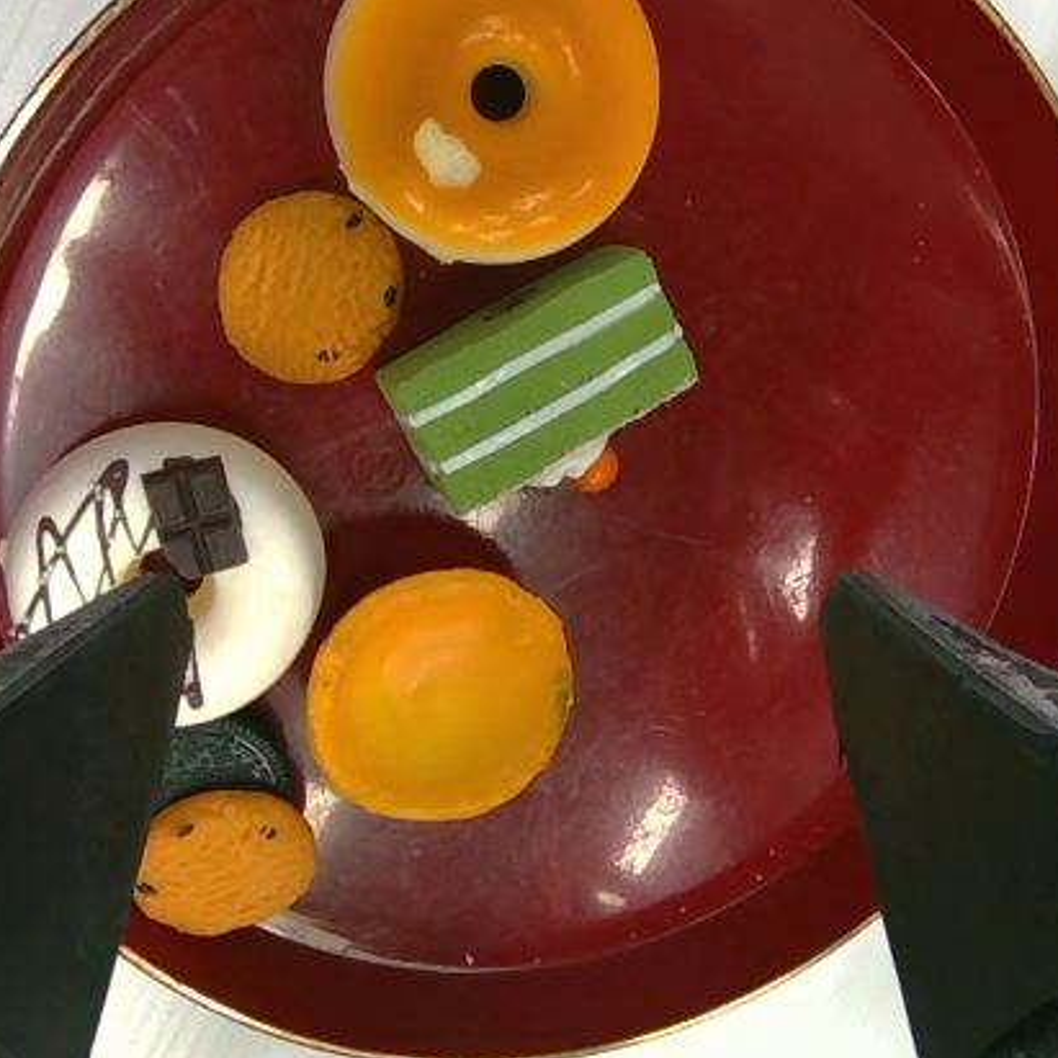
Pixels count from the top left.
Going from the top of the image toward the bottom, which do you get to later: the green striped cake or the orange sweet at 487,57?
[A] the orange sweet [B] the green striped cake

B

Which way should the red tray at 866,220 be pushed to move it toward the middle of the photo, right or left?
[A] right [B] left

B

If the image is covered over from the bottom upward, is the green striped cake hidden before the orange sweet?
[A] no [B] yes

B

